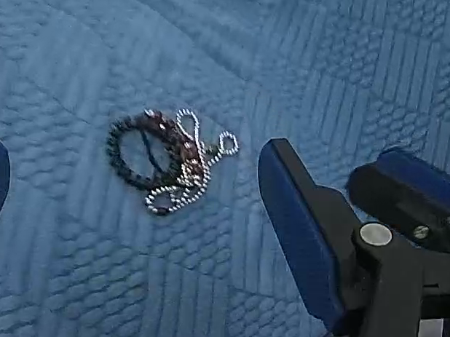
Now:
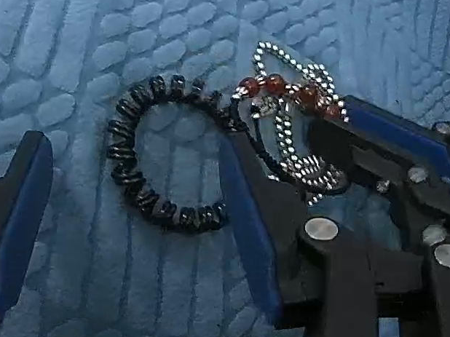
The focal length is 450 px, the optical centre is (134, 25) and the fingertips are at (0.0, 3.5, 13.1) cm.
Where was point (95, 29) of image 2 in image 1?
[100, 94]
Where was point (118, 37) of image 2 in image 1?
[111, 99]
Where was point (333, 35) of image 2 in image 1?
[239, 113]
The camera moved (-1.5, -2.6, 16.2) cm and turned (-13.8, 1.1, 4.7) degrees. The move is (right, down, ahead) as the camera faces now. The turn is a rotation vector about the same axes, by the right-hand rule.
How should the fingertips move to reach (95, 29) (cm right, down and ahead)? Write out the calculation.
Match in image 1: (100, 94)
Lens distortion: too large to triangulate
Depth by eye ≈ 15.1 cm
Right of the camera = (x - centre x) · depth / focal length = (95 - 134) · 15.1 / 450 = -1.3 cm
Down from the camera = (y - centre y) · depth / focal length = (29 - 25) · 15.1 / 450 = 0.1 cm
Offset = (right, down, depth) - fingertips = (-1.3, 0.1, 15.1) - (0.0, 3.5, 13.1) = (-1.3, -3.4, 2.0) cm
Would the fingertips close on that exact spot? no
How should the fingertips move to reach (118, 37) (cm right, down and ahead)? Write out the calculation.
Match in image 1: (111, 99)
Lens distortion: too large to triangulate
Depth by eye ≈ 15.4 cm
Right of the camera = (x - centre x) · depth / focal length = (118 - 134) · 15.4 / 450 = -0.5 cm
Down from the camera = (y - centre y) · depth / focal length = (37 - 25) · 15.4 / 450 = 0.4 cm
Offset = (right, down, depth) - fingertips = (-0.5, 0.4, 15.4) - (0.0, 3.5, 13.1) = (-0.5, -3.1, 2.3) cm
Would the fingertips close on that exact spot? no
